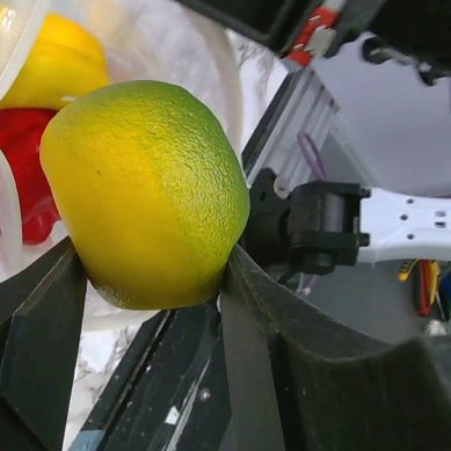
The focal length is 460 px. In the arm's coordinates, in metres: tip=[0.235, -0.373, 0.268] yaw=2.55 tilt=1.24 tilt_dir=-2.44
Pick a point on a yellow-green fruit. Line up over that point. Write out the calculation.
Yellow-green fruit: pixel (139, 162)
Where the gripper would land: (150, 254)
Error right in the picture ≈ -0.028 m
Error up in the picture ≈ 0.016 m
Picture right, in the arm's axes = (cos(yaw), sin(yaw)) = (cos(2.55), sin(2.55)) = (-0.830, 0.558)
Picture up, in the arm's axes = (-sin(yaw), cos(yaw)) = (-0.558, -0.830)
Move = error right × picture right + error up × picture up = -0.028 × (-0.830, 0.558) + 0.016 × (-0.558, -0.830) = (0.014, -0.029) m
New position = tip + move = (0.235, -0.373) + (0.014, -0.029) = (0.249, -0.402) m
Distance to move = √(0.014² + (-0.029)²) = 0.032 m
Lined up already (within 0.02 m)? 0.032 ≥ 0.02, so no
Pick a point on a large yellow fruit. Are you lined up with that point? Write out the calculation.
Large yellow fruit: pixel (65, 66)
Where the gripper would land: (150, 254)
Error right in the picture ≈ 0.000 m
Error up in the picture ≈ 0.107 m
Picture right, in the arm's axes = (cos(yaw), sin(yaw)) = (cos(2.55), sin(2.55)) = (-0.830, 0.558)
Picture up, in the arm's axes = (-sin(yaw), cos(yaw)) = (-0.558, -0.830)
Move = error right × picture right + error up × picture up = 0.000 × (-0.830, 0.558) + 0.107 × (-0.558, -0.830) = (-0.060, -0.089) m
New position = tip + move = (0.235, -0.373) + (-0.060, -0.089) = (0.175, -0.462) m
Distance to move = √((-0.060)² + (-0.089)²) = 0.107 m
Lined up (within 0.02 m)? 0.107 ≥ 0.02, so no
